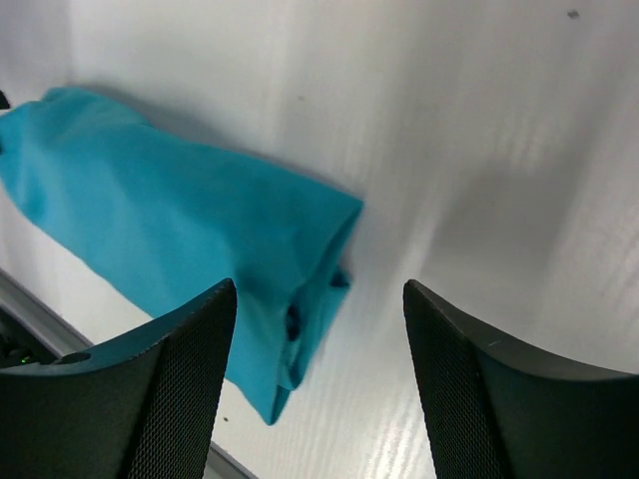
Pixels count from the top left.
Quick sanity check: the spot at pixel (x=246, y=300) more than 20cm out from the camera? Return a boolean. False
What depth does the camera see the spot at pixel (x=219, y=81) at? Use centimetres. 19.3
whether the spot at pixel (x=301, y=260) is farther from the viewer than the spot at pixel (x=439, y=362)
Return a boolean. True
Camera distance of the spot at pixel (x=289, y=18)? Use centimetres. 16.5
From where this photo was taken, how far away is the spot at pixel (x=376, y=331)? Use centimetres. 17.9
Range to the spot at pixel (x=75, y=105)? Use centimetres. 20.9
